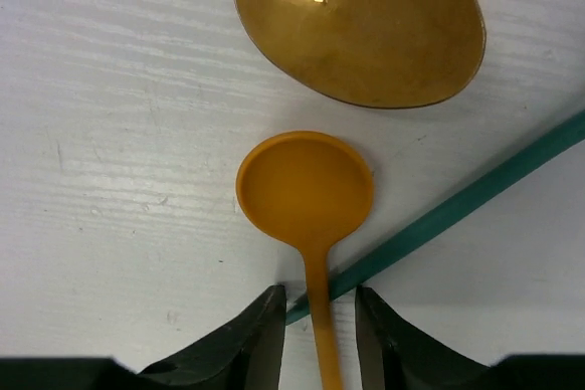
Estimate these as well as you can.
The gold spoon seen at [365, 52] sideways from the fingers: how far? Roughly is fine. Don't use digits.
Right one centimetre.
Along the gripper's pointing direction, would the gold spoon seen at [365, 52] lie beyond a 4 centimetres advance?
No.
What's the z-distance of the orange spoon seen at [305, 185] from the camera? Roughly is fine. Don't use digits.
Twelve centimetres.
